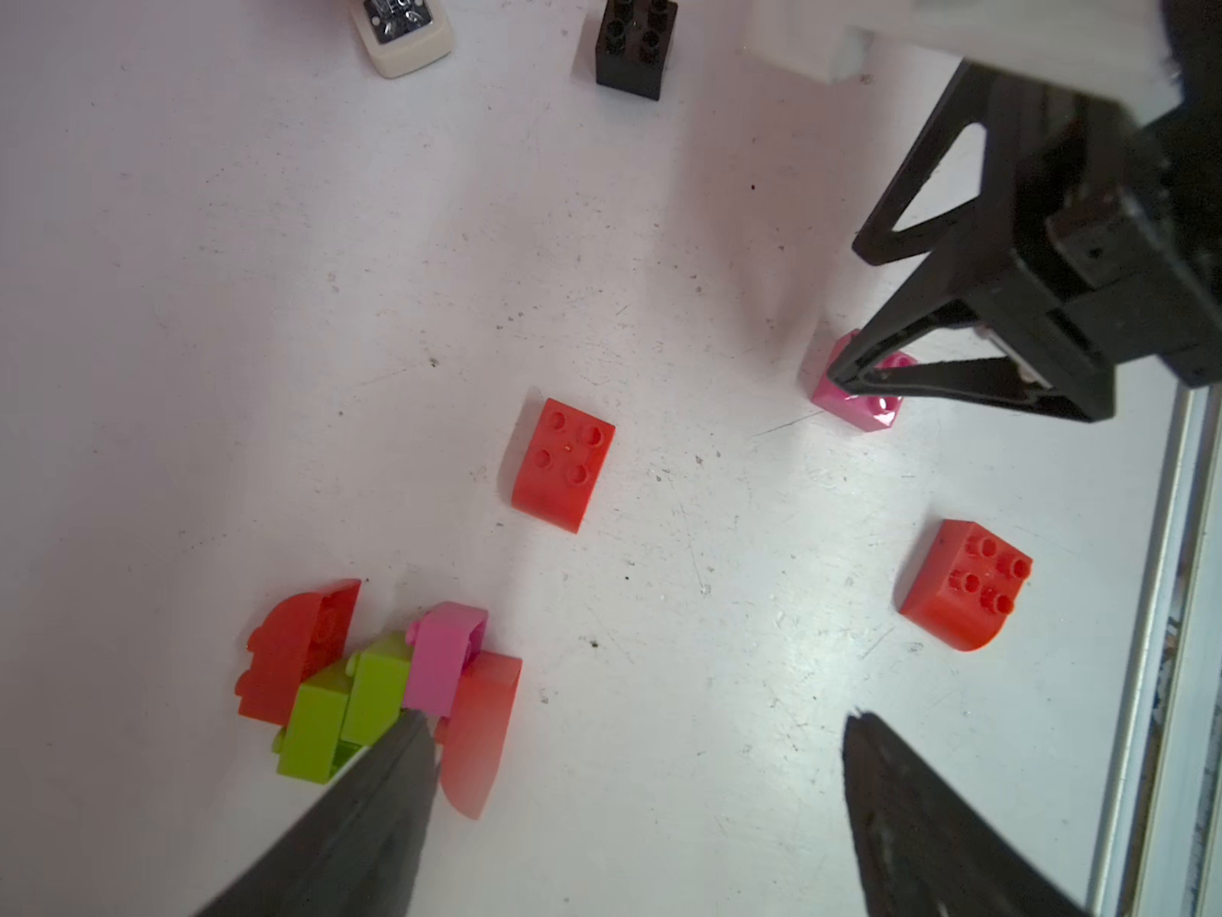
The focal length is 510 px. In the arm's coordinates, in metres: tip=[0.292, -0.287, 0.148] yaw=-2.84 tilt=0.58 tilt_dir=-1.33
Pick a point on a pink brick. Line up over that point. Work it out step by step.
Pink brick: pixel (871, 412)
Spot straight below the gripper: (619, 607)
Offset right in the image ≈ 0.111 m
Offset up in the image ≈ 0.081 m
Image right, in the arm's axes = (cos(yaw), sin(yaw)) = (cos(-2.84), sin(-2.84)) = (-0.955, -0.297)
Image up, in the arm's axes = (-sin(yaw), cos(yaw)) = (0.297, -0.955)
Move = offset right × image right + offset up × image up = 0.111 × (-0.955, -0.297) + 0.081 × (0.297, -0.955) = (-0.082, -0.110) m
Target = tip + move = (0.292, -0.287) + (-0.082, -0.110) = (0.210, -0.397) m
Length of the move = √((-0.082)² + (-0.110)²) = 0.137 m
Lined up before the move (within 0.02 m)? 0.137 ≥ 0.02, so no
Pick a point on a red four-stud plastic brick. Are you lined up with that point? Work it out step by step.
Red four-stud plastic brick: pixel (974, 571)
Spot straight below the gripper: (619, 607)
Offset right in the image ≈ 0.151 m
Offset up in the image ≈ 0.016 m
Image right, in the arm's axes = (cos(yaw), sin(yaw)) = (cos(-2.84), sin(-2.84)) = (-0.955, -0.297)
Image up, in the arm's axes = (-sin(yaw), cos(yaw)) = (0.297, -0.955)
Move = offset right × image right + offset up × image up = 0.151 × (-0.955, -0.297) + 0.016 × (0.297, -0.955) = (-0.139, -0.060) m
Target = tip + move = (0.292, -0.287) + (-0.139, -0.060) = (0.153, -0.347) m
Length of the move = √((-0.139)² + (-0.060)²) = 0.151 m
Lined up (within 0.02 m)? 0.151 ≥ 0.02, so no
